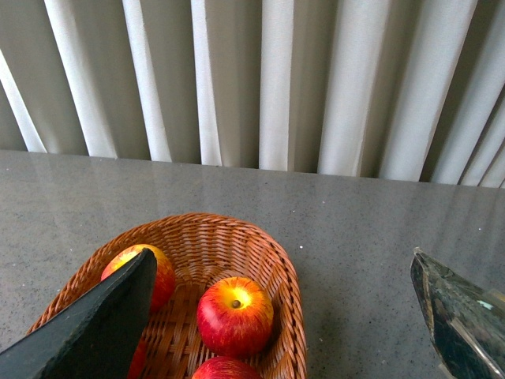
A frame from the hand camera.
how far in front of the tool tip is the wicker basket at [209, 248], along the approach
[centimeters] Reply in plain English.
Projected onto the approach axis, the distance from the fingertips to the wicker basket at [209, 248] comes to 25.0 cm.
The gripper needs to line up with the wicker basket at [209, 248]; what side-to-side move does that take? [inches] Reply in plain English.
The off-center distance of the wicker basket at [209, 248] from the gripper centerline is 2.6 in left.
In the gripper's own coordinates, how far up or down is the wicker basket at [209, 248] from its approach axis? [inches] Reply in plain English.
The TCP, moving up or down in the gripper frame to center on the wicker basket at [209, 248], needs to go 8.0 in down.
